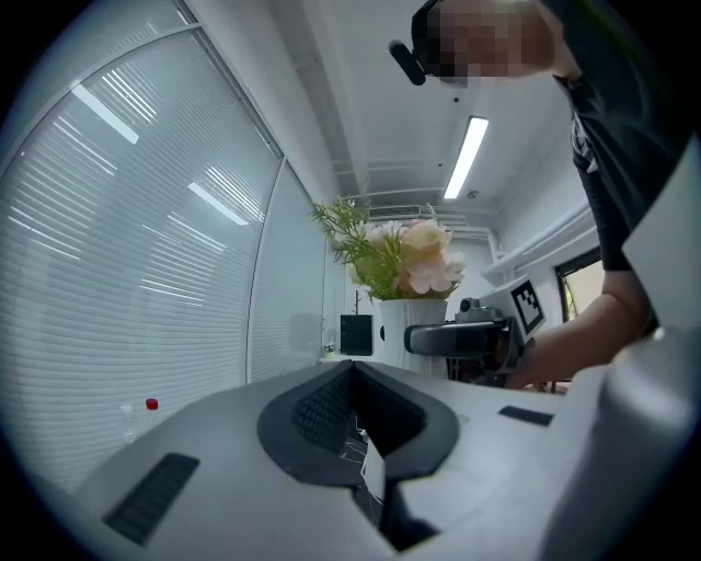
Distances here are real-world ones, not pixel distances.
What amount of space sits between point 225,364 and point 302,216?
4.258 ft

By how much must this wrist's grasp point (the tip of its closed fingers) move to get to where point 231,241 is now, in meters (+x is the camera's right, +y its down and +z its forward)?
(-0.599, -0.243, 0.590)

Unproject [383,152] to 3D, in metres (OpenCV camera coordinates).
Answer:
(0.463, -1.834, 2.016)

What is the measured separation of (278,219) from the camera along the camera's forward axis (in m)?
1.080

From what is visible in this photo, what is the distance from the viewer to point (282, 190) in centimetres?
110.5

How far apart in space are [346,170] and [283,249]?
209.3 centimetres

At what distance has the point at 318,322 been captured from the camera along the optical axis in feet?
5.520

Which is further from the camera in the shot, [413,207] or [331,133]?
[413,207]

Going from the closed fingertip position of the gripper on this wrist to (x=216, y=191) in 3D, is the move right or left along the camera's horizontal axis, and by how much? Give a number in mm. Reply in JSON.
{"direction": "left", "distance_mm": 632}

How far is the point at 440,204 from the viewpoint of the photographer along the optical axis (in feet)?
8.924

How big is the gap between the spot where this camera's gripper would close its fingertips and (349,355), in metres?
1.934

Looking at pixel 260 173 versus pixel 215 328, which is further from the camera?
pixel 260 173

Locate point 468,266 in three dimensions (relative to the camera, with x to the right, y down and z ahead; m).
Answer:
(2.272, -0.257, 2.834)

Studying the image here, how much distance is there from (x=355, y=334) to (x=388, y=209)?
6.542 feet

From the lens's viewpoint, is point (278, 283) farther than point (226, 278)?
Yes

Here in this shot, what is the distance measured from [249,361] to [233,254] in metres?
0.553

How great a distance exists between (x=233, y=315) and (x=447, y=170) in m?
3.187

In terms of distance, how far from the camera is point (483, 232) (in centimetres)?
256.0

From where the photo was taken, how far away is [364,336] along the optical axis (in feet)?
6.151

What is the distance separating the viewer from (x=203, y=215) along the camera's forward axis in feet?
1.756

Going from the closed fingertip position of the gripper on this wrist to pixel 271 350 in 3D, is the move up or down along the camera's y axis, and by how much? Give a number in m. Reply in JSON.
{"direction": "down", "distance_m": 0.389}

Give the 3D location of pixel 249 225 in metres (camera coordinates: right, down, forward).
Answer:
(-0.569, -0.305, 0.808)

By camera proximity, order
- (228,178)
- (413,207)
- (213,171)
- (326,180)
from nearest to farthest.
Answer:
1. (213,171)
2. (228,178)
3. (326,180)
4. (413,207)

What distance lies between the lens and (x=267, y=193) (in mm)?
942

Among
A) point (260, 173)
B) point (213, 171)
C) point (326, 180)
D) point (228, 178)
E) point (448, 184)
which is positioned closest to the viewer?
point (213, 171)

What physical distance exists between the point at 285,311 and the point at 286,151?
1.305 meters

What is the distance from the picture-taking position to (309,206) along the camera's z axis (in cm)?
157.5
